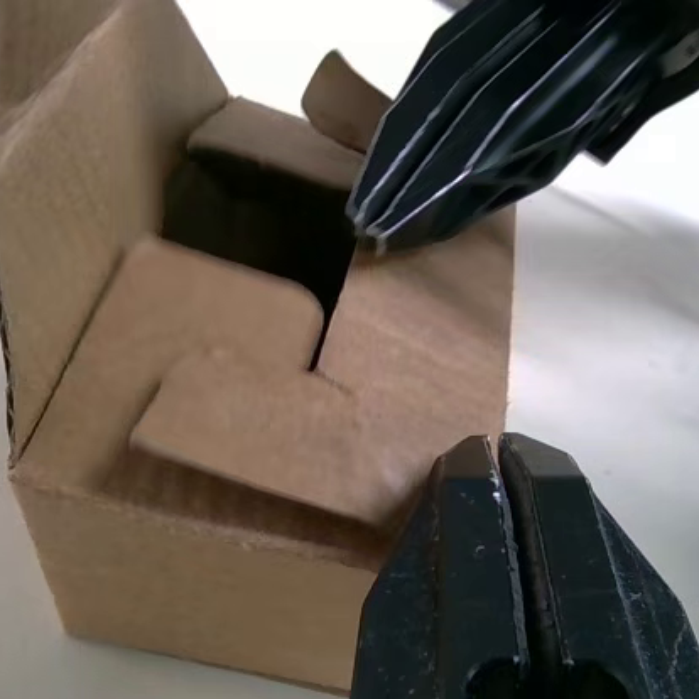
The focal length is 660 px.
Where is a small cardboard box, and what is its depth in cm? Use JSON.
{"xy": [238, 389], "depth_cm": 8.9}
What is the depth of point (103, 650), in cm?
12.1
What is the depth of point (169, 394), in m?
0.084
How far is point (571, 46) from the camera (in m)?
0.117
